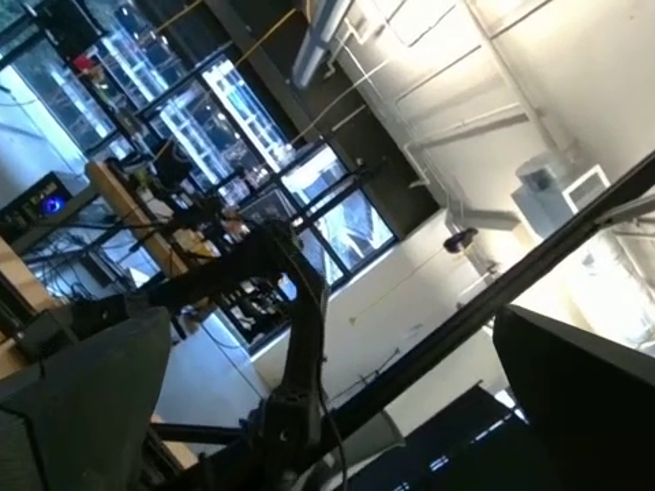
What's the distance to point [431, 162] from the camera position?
It's 5147 millimetres away.
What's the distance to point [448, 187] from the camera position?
It's 5115 millimetres away.
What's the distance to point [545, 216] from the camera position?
It's 3423 millimetres away.
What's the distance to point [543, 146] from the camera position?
It's 3495 millimetres away.
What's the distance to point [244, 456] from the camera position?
It's 514 millimetres away.
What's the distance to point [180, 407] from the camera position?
It's 2875 millimetres away.
